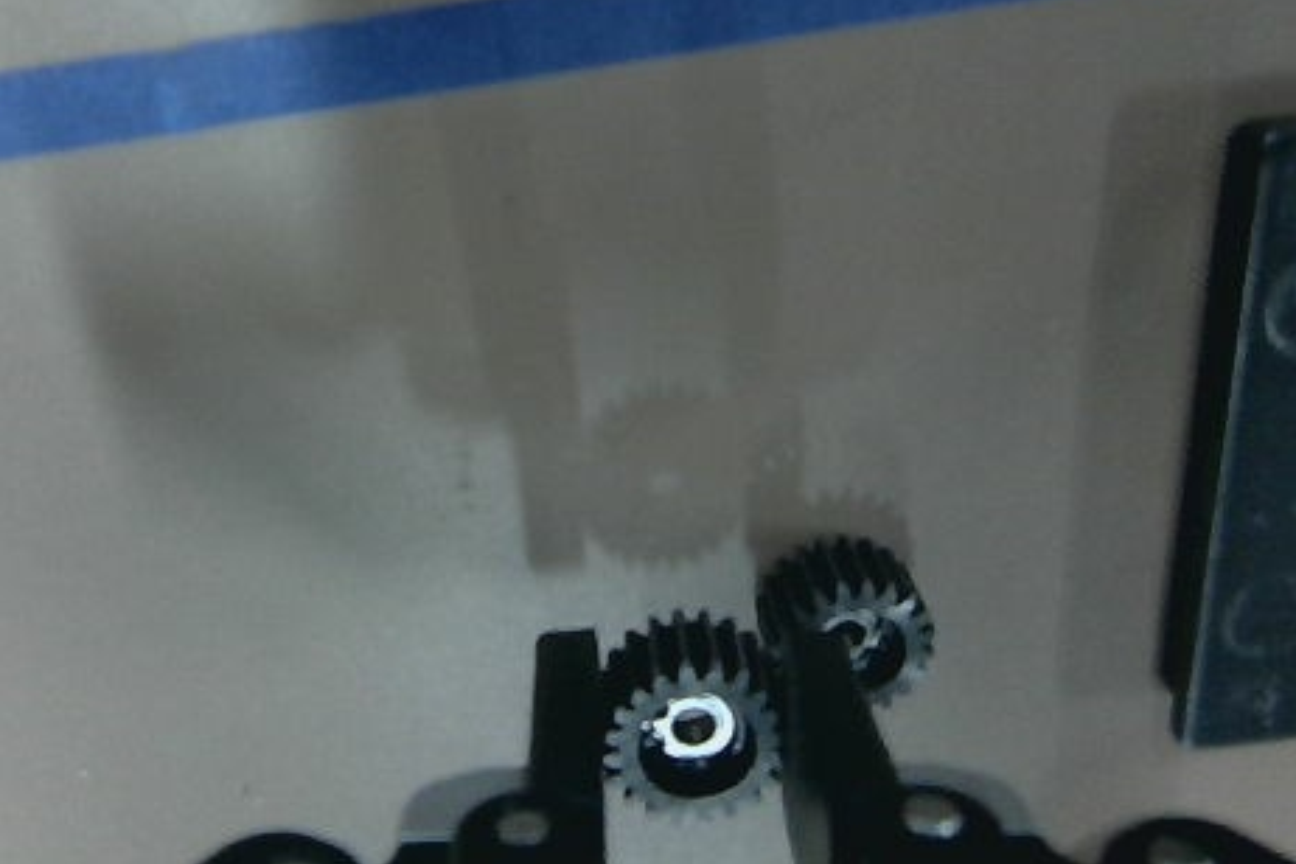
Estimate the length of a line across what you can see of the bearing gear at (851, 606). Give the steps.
Real size ≈ 2.2 cm
Edges: (778, 563), (930, 654)
Size in pixels = √((930 - 778)² + (654 - 563)²) = 177 px
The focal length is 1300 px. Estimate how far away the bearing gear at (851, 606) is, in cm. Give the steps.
Depth = focal length × real size / size in pixels = 1300 × 2.2 / 177 = 16.2 cm
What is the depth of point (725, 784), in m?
0.127
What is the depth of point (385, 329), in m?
0.158
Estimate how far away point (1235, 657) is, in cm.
17.5
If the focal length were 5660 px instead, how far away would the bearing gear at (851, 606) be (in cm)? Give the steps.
Depth = focal length × real size / size in pixels = 5660 × 2.2 / 177 = 70.4 cm
